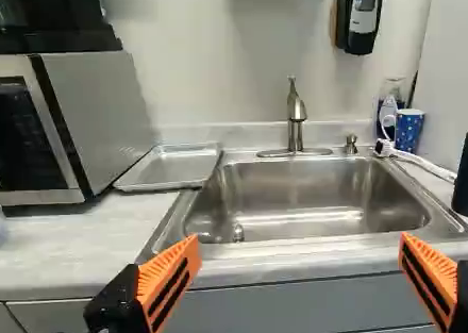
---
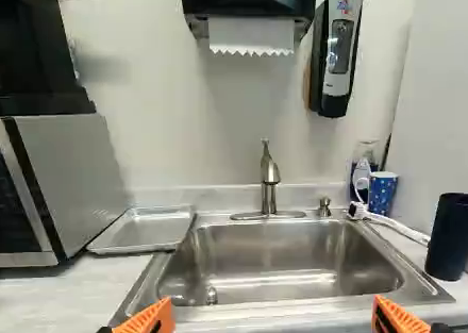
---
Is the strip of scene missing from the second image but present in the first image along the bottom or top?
Bottom.

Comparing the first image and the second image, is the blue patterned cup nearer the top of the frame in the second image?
No.

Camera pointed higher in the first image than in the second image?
No.

